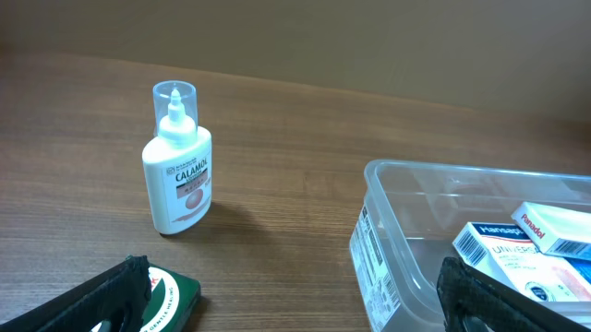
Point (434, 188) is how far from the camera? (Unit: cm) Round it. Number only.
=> 28
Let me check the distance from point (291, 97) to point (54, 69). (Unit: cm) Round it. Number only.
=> 39
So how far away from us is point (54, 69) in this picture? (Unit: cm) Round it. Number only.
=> 49
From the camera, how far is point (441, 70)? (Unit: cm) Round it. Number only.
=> 59
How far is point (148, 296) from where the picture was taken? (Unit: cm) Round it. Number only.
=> 9
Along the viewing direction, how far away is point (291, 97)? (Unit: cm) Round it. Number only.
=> 54
